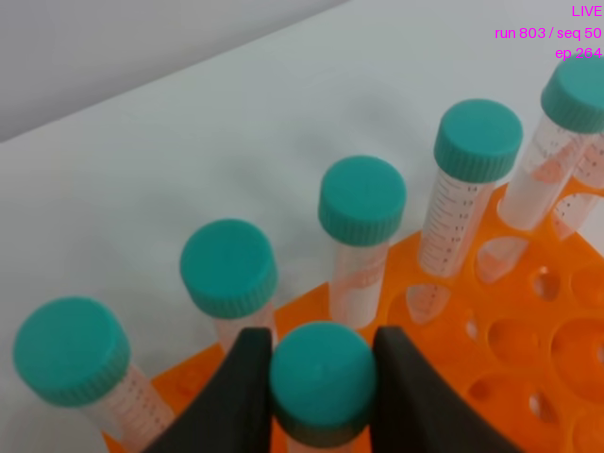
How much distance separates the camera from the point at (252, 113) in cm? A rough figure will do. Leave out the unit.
30
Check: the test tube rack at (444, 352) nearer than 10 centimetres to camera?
no
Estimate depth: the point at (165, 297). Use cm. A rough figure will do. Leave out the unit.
24
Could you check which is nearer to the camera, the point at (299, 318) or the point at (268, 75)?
point at (299, 318)
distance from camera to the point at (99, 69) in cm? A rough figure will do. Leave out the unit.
30
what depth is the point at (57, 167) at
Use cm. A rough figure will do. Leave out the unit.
28
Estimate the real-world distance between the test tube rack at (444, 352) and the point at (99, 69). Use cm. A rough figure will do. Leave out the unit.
23
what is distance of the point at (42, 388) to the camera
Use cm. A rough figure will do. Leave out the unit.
11
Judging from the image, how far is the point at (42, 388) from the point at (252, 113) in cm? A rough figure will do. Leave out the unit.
21
